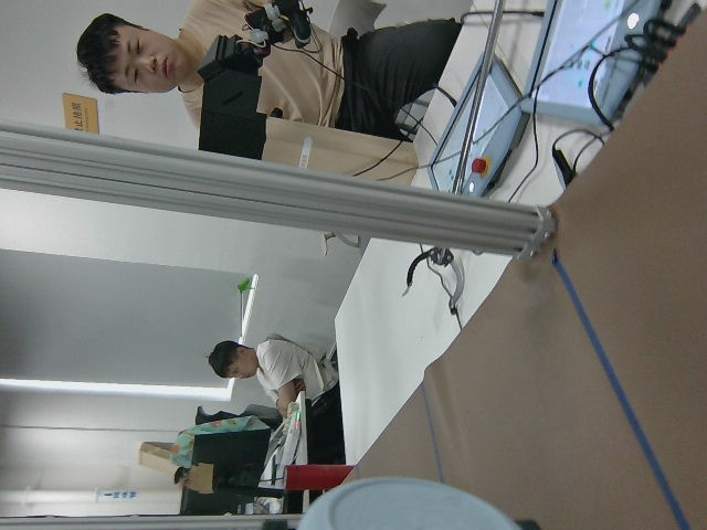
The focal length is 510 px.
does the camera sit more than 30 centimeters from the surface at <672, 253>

Yes.

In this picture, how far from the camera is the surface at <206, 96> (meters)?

1.112 meters.

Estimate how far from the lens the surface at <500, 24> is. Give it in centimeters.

98.4 centimeters.

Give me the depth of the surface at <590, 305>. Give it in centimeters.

54.7 centimeters.

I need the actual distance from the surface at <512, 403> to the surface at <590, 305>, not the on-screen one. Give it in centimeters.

18.4 centimeters.

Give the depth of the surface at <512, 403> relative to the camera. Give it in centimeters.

66.0 centimeters.

